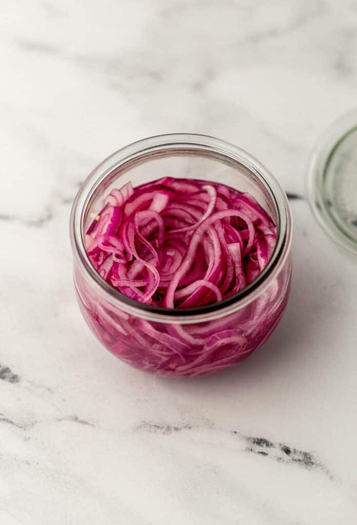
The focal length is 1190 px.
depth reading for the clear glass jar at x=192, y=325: 548 mm
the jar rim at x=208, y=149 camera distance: 596 mm
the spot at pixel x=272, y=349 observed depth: 618 mm
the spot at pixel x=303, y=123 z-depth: 695 mm
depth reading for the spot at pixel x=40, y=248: 657 mm
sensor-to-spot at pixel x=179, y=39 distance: 729 mm
